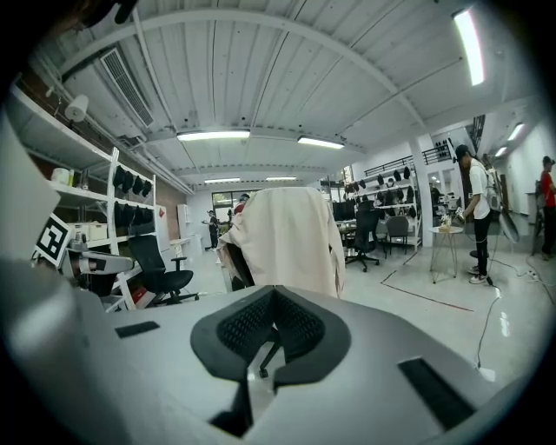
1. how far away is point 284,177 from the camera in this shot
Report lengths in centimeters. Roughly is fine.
475 cm
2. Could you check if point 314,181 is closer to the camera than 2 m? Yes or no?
No
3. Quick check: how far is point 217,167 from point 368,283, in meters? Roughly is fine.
4.77 m
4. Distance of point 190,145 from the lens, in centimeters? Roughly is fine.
246 cm
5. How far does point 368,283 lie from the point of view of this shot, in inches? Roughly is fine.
60 in
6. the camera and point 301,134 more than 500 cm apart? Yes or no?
No
